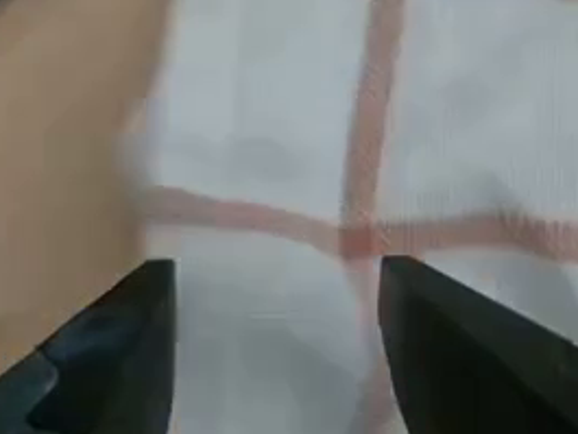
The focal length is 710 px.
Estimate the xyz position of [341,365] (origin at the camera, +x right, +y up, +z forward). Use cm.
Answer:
(0.9, -2.7, 13.1)

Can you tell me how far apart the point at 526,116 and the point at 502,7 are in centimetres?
2.2

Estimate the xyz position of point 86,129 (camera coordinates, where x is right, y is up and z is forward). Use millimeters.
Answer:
(-40, 17, 137)

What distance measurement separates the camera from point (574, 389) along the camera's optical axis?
7.0 cm

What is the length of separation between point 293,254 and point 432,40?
50 millimetres

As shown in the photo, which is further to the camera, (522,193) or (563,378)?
(522,193)

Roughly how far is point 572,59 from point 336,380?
76 mm

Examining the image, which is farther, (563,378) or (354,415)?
(354,415)

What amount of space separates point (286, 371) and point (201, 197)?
0.04 meters

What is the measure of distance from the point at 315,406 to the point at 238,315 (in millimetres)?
22

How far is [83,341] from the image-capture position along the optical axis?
74mm

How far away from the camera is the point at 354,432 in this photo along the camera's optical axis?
0.433ft

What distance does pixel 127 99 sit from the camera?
0.451ft

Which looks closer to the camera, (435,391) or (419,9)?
(435,391)

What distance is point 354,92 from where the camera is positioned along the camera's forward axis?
0.14 metres

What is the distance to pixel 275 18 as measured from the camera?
0.456ft

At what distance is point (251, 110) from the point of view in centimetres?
13.6

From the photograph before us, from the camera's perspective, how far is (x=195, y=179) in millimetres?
132

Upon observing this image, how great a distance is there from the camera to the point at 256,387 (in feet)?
0.43

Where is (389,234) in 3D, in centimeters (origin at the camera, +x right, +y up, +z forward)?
(1.8, -0.3, 13.6)

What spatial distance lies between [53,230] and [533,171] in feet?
0.30
